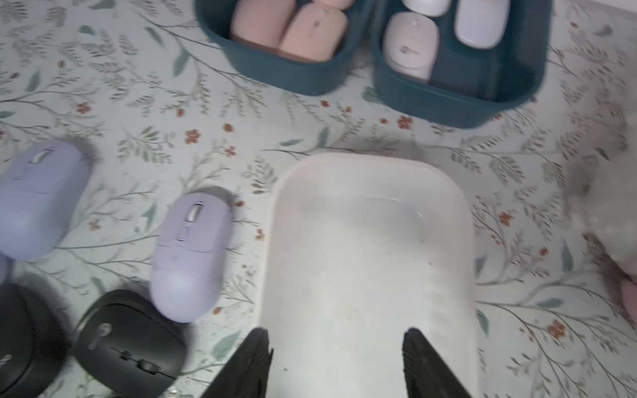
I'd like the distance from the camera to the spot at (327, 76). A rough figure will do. 262 mm.
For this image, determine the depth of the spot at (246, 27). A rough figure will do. 292 mm.
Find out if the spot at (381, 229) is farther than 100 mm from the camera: Yes.
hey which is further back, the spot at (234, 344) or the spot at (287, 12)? The spot at (287, 12).
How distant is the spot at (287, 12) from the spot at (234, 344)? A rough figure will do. 340 mm.
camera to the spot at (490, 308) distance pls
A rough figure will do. 248 mm.
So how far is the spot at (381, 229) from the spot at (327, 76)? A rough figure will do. 155 mm.
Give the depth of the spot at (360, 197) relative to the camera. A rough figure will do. 278 mm.
